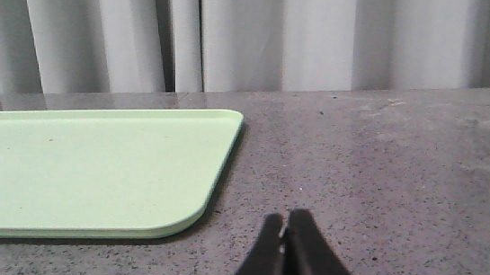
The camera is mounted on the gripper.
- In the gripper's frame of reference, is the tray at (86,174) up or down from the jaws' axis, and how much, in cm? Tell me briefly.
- Go 11.3 cm down.
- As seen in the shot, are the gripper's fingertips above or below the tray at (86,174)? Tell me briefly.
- In the shot, the gripper's fingertips are below the tray at (86,174).
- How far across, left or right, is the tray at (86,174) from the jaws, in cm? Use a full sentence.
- The left-right offset of the tray at (86,174) with respect to the end effector is 18.4 cm left.
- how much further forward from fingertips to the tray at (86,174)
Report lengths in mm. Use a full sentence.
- The tray at (86,174) lies ahead of the gripper tips, along the gripper axis, by 261 mm.
